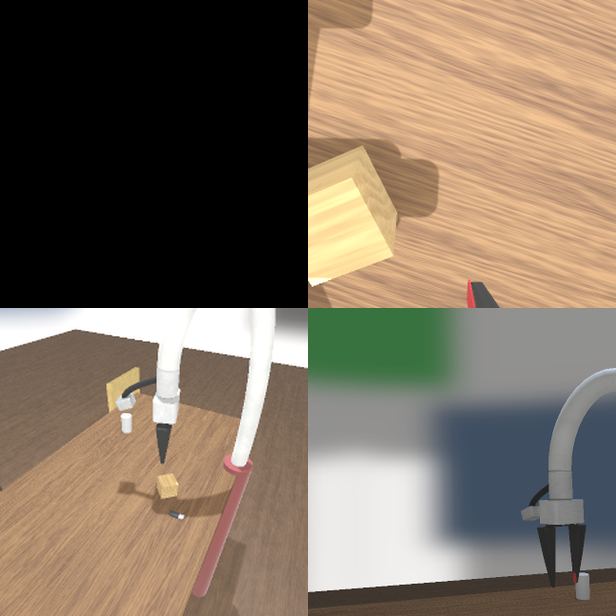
Which one is more in the foreground, the block seen at (336, 216) or pixel (362, 136)? Answer in JSON.
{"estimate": "block seen at (336, 216)"}
Please tell me the depth of pixel (355, 142) as seen from the camera. Report lengths in inches. No need to be exact. Answer in JSON.
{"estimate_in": 9}
pixel (452, 233) or pixel (363, 40) nearer to camera
Answer in JSON.
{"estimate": "pixel (363, 40)"}
Estimate the camera's range to pixel (532, 115). Report lengths in inches. No need to be exact. Answer in JSON.
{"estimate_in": 10}
For this image, determine the depth of pixel (359, 91). Report lengths in inches. No need to be exact. Answer in JSON.
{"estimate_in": 9}
What depth would a depth sensor at the camera report for pixel (482, 30) (inches)? No need to be exact. Answer in JSON.
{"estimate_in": 9}
